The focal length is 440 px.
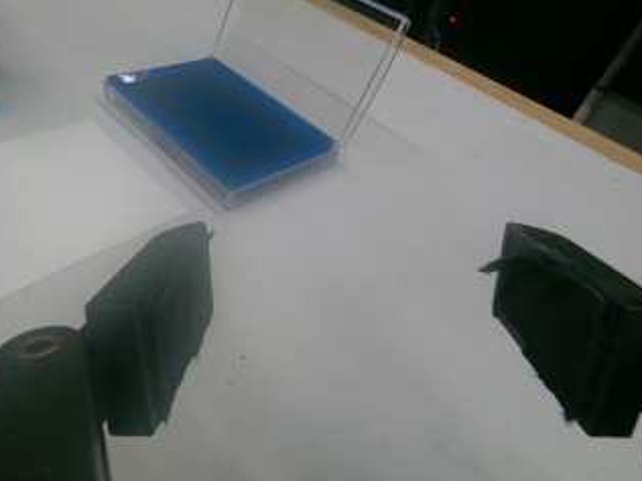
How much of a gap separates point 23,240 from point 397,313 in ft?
0.576

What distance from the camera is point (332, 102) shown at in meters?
0.294

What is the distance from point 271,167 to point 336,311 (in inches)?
3.70

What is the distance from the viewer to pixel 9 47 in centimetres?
31.6

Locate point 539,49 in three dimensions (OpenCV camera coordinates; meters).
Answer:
(0.786, -0.688, 1.582)

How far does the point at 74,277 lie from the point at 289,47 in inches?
8.10

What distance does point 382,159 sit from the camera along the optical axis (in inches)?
12.13

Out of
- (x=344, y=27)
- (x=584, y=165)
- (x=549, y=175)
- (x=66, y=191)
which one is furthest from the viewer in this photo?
(x=584, y=165)

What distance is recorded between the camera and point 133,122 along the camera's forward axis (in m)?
0.277

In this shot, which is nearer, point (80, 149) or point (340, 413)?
point (340, 413)

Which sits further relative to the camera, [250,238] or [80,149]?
[80,149]

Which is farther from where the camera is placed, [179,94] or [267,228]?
[179,94]

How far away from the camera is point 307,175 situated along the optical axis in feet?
0.900

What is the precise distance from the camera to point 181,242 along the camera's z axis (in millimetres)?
86

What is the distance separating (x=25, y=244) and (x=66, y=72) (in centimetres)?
16.9

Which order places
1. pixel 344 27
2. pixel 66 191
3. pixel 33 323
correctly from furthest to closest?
pixel 344 27 > pixel 66 191 > pixel 33 323

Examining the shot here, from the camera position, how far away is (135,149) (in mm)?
261

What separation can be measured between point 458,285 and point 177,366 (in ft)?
0.604

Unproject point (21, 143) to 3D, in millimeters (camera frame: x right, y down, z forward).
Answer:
(-168, -55, 245)

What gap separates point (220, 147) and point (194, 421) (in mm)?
154

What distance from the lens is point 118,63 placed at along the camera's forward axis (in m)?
0.331

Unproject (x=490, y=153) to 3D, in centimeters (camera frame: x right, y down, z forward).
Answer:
(13.3, -6.9, 34.6)

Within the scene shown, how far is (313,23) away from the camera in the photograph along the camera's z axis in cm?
28.7
